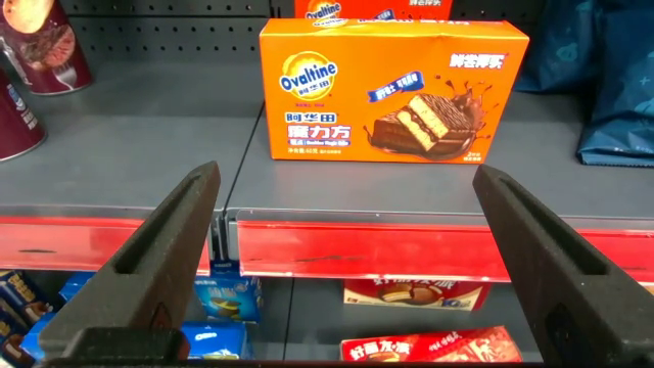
Q: From the camera, how far is point <612, 162> (millimeters)?
A: Close to 270 mm.
Q: Does point <130, 48> or point <460, 324> sit farther from the camera?
A: point <460, 324>
Q: Point to an orange box.
A: <394, 87>
